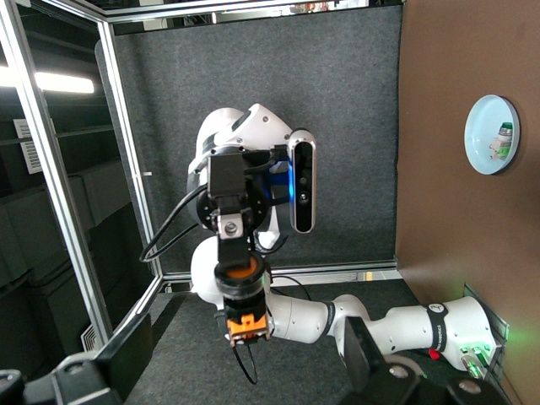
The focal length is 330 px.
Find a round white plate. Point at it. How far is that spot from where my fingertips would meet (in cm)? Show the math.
Where the fingertips would meet: at (250, 323), depth: about 16.4 cm
Round white plate: at (492, 110), depth: about 75.5 cm
Ahead = object depth - fingertip depth = 75.5 - 16.4 = 59.1 cm
Right of the fingertips: about 52.5 cm
Down from the fingertips: about -27.9 cm
Total distance = sqrt(ahead^2 + right^2 + down^2) = sqrt(59.1^2 + 52.5^2 + (-27.9)^2) = 83.8 cm
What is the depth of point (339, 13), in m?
1.314
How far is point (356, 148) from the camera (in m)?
1.481
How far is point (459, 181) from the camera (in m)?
0.945
